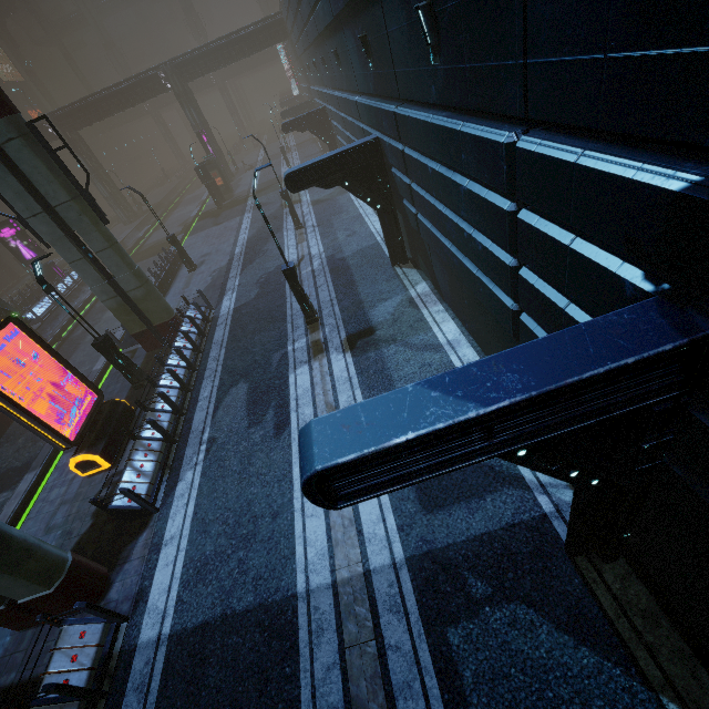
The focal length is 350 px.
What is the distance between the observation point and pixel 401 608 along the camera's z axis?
247 inches

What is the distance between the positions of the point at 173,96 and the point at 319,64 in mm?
59102

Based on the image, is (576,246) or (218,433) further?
(218,433)

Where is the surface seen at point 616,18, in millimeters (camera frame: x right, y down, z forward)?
(2158, -2769, 2920)

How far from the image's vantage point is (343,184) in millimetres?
13102

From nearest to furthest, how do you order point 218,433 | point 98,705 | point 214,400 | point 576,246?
point 576,246 → point 98,705 → point 218,433 → point 214,400

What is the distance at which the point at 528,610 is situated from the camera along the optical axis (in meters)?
5.71

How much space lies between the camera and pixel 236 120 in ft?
231

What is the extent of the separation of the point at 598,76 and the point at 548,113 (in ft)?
2.72

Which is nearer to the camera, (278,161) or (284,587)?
(284,587)

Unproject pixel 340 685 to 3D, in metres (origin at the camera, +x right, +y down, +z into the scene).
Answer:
(-0.23, 5.40, 5.79)

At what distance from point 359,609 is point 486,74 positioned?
8887 millimetres

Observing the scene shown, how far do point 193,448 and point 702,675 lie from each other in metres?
11.5

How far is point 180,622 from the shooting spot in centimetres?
729

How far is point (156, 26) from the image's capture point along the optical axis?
76.1 metres

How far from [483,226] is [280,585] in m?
8.03

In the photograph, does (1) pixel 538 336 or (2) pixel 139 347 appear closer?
(1) pixel 538 336

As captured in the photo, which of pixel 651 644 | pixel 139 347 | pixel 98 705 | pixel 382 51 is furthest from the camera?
pixel 139 347

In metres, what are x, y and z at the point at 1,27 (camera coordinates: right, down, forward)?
(-59.56, -55.26, 59.84)

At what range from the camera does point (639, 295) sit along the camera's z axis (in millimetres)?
3443

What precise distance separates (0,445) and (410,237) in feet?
69.9

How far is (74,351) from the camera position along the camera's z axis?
22.5m

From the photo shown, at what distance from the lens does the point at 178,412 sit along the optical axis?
12.1 meters
